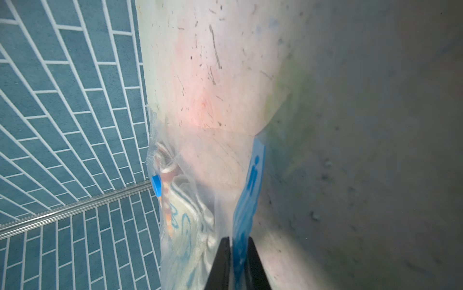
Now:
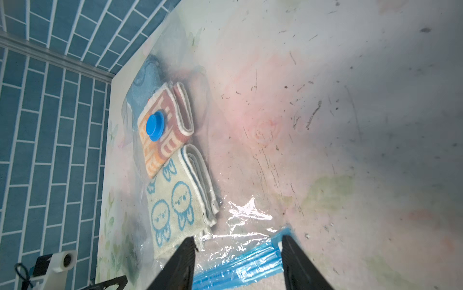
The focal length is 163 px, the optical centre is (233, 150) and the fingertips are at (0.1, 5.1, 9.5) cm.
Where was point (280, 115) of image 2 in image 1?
[202, 87]
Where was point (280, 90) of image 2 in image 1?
[191, 66]
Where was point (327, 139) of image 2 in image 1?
[238, 51]
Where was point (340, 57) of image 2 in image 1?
out of view
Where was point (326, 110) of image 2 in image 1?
[218, 26]
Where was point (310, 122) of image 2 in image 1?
[218, 58]
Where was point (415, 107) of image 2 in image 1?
out of view
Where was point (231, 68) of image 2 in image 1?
[171, 95]
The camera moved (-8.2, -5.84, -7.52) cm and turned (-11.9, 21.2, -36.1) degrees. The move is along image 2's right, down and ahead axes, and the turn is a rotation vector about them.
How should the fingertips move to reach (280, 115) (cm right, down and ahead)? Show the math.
Same point in image 1: (202, 87)
Lens distortion: small
With the camera's turn undone = (202, 87) rotated by (11.9, -21.2, 36.1) degrees = (197, 8)
Disparity in y = 8 - 115 = -107 px
Pixels from centre = 8 - 150 = -142 px
Depth = (focal length * move down - pixels from centre * move ahead) / disparity = (163 * (-5.84) - (-142) * (-7.52)) / (-107) = (-951.92 - 1067.84) / (-107) = -2019.76 / (-107) = 18.9 cm
Right of the camera ≈ 5.4 cm
Down from the camera ≈ -3.8 cm
From the fingertips = (right, down, depth) - fingertips = (5.4, -3.8, 18.9) - (0.1, 5.1, 9.5) = (5.3, -8.9, 9.4) cm
Is that point where the fingertips would close? no
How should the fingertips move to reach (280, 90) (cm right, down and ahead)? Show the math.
Same point in image 1: (191, 66)
Lens distortion: small
With the camera's turn undone = (191, 66) rotated by (11.9, -21.2, 36.1) degrees = (201, -28)
Disparity in y = -28 - 90 = -118 px
Pixels from centre = -28 - 150 = -178 px
Depth = (focal length * move down - pixels from centre * move ahead) / disparity = (163 * (-5.84) - (-178) * (-7.52)) / (-118) = (-951.92 - 1338.56) / (-118) = -2290.48 / (-118) = 19.4 cm
Right of the camera ≈ 5.5 cm
Down from the camera ≈ -6.6 cm
From the fingertips = (right, down, depth) - fingertips = (5.5, -6.6, 19.4) - (0.1, 5.1, 9.5) = (5.4, -11.7, 9.9) cm
Is that point where the fingertips would close? no
